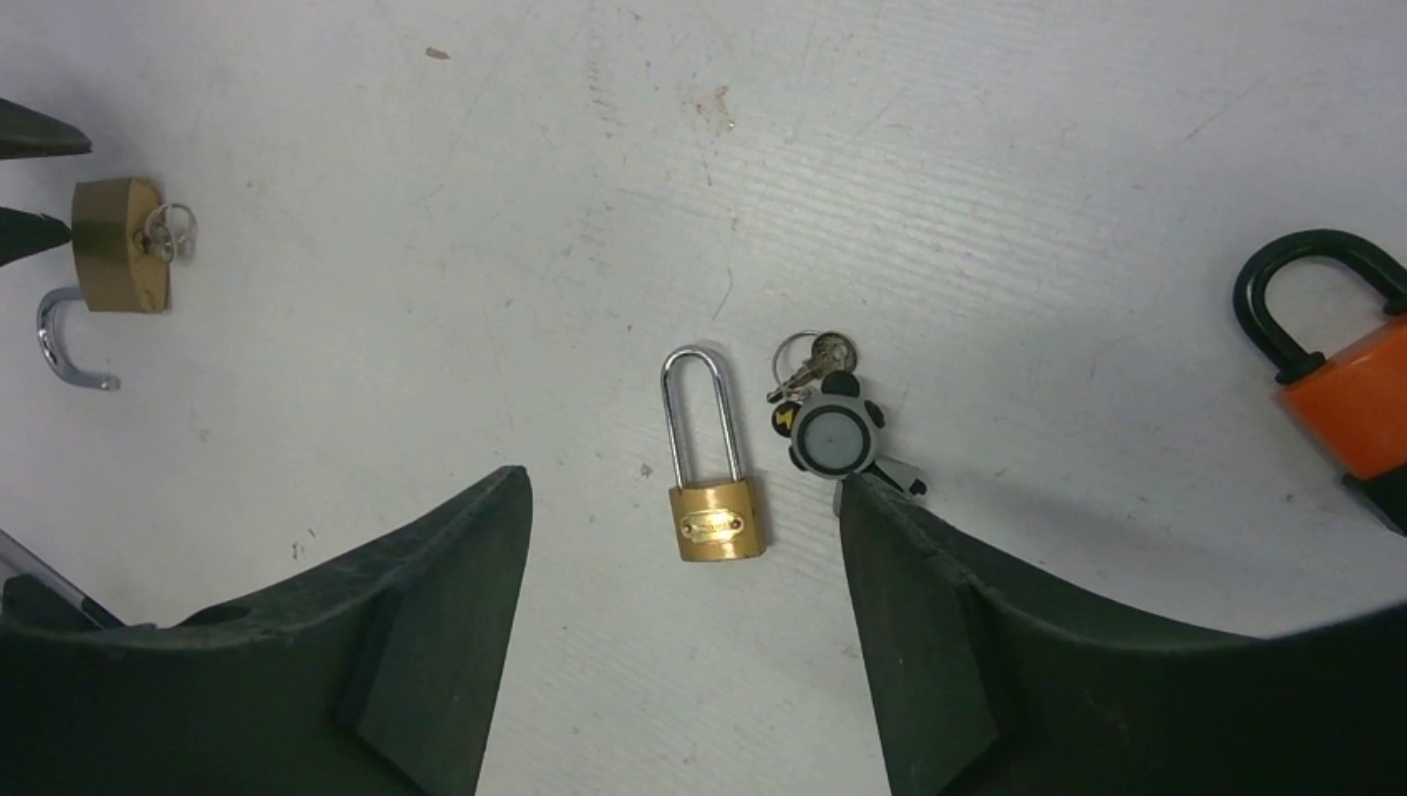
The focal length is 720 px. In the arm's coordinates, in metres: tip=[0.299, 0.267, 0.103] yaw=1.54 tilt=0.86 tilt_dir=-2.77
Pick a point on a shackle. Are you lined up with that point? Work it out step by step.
Shackle: at (1331, 244)
Going straight down, the gripper lands at: (792, 434)
Error right in the picture ~ 0.130 m
Error up in the picture ~ 0.054 m
Picture right, in the arm's axes = (cos(yaw), sin(yaw)) = (cos(1.54), sin(1.54)) = (0.031, 1.000)
Picture up, in the arm's axes = (-sin(yaw), cos(yaw)) = (-1.000, 0.031)
Move = error right * picture right + error up * picture up = 0.130 * (0.031, 1.000) + 0.054 * (-1.000, 0.031) = (-0.050, 0.132) m
Goal = tip + move = (0.299, 0.267) + (-0.050, 0.132) = (0.249, 0.399) m
Distance to move = sqrt((-0.050)**2 + 0.132**2) = 0.141 m
Lined up (within 0.02 m)? 0.141 >= 0.02, so no
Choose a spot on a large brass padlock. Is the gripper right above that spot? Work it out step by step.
Large brass padlock: at (720, 534)
Going straight down, the gripper lands at: (792, 434)
Error right in the picture ~ -0.028 m
Error up in the picture ~ -0.037 m
Picture right, in the arm's axes = (cos(yaw), sin(yaw)) = (cos(1.54), sin(1.54)) = (0.031, 1.000)
Picture up, in the arm's axes = (-sin(yaw), cos(yaw)) = (-1.000, 0.031)
Move = error right * picture right + error up * picture up = -0.028 * (0.031, 1.000) + (-0.037) * (-1.000, 0.031) = (0.036, -0.029) m
Goal = tip + move = (0.299, 0.267) + (0.036, -0.029) = (0.335, 0.238) m
Distance to move = sqrt(0.036**2 + (-0.029)**2) = 0.046 m
Lined up (within 0.02 m)? 0.046 >= 0.02, so no
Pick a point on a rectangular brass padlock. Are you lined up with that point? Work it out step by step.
Rectangular brass padlock: at (125, 274)
Going straight down, the gripper lands at: (792, 434)
Error right in the picture ~ -0.344 m
Error up in the picture ~ 0.058 m
Picture right, in the arm's axes = (cos(yaw), sin(yaw)) = (cos(1.54), sin(1.54)) = (0.031, 1.000)
Picture up, in the arm's axes = (-sin(yaw), cos(yaw)) = (-1.000, 0.031)
Move = error right * picture right + error up * picture up = -0.344 * (0.031, 1.000) + 0.058 * (-1.000, 0.031) = (-0.069, -0.342) m
Goal = tip + move = (0.299, 0.267) + (-0.069, -0.342) = (0.230, -0.075) m
Distance to move = sqrt((-0.069)**2 + (-0.342)**2) = 0.349 m
Lined up (within 0.02 m)? 0.349 >= 0.02, so no
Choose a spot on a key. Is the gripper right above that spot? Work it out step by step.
Key: at (833, 347)
Going straight down, the gripper lands at: (792, 434)
Error right in the picture ~ 0.007 m
Error up in the picture ~ 0.026 m
Picture right, in the arm's axes = (cos(yaw), sin(yaw)) = (cos(1.54), sin(1.54)) = (0.031, 1.000)
Picture up, in the arm's axes = (-sin(yaw), cos(yaw)) = (-1.000, 0.031)
Move = error right * picture right + error up * picture up = 0.007 * (0.031, 1.000) + 0.026 * (-1.000, 0.031) = (-0.026, 0.008) m
Goal = tip + move = (0.299, 0.267) + (-0.026, 0.008) = (0.273, 0.275) m
Distance to move = sqrt((-0.026)**2 + 0.008**2) = 0.027 m
Lined up (within 0.02 m)? 0.027 >= 0.02, so no
